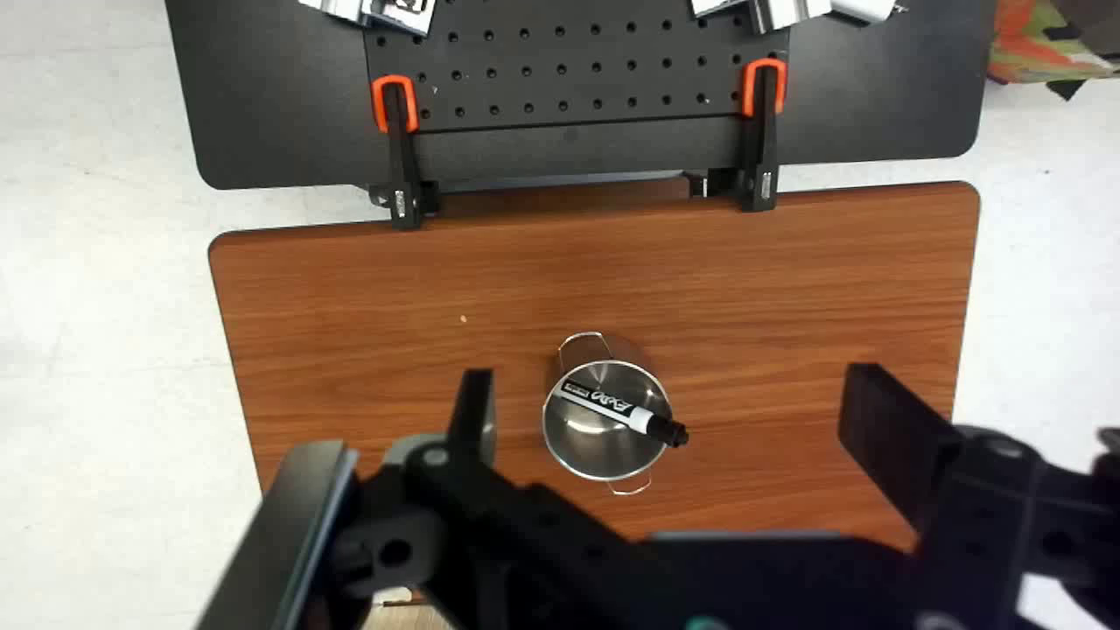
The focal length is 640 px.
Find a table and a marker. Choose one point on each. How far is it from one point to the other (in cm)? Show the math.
Table: pixel (832, 262), depth ~ 50.4 cm
Marker: pixel (623, 412), depth ~ 48.6 cm
Difference across the image ~ 20.2 cm
Depth difference = 50.4 - 48.6 = 1.8 cm
Total distance = sqrt(difference across the image**2 + depth difference**2) = sqrt(20.2**2 + 1.8**2) = 20.3 cm
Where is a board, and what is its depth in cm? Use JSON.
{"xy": [613, 83], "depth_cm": 47.0}
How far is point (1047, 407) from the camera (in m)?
1.428
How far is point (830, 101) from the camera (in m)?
0.486
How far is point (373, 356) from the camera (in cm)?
52.9
